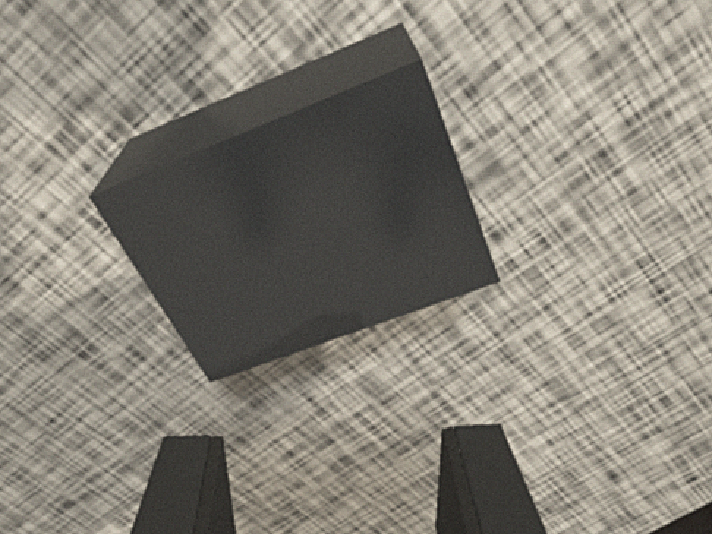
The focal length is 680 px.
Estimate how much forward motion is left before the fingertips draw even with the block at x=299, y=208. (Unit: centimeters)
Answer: Approximately 4.5 centimeters.
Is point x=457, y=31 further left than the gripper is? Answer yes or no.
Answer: No.
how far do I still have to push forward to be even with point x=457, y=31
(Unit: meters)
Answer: Approximately 0.076 meters.
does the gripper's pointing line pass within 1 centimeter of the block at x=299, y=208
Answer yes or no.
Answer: No.
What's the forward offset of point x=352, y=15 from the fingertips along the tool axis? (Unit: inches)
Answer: Approximately 3.0 inches.
